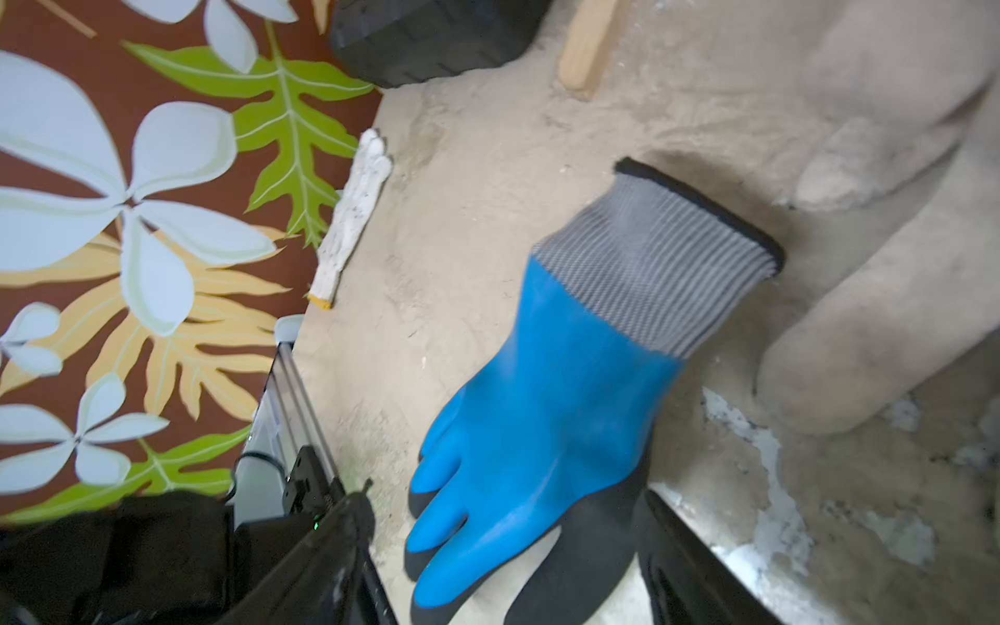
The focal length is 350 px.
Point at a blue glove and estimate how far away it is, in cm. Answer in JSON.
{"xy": [644, 274], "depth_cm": 13.2}
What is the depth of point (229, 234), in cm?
45.7
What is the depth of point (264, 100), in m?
0.427
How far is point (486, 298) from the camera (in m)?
0.284
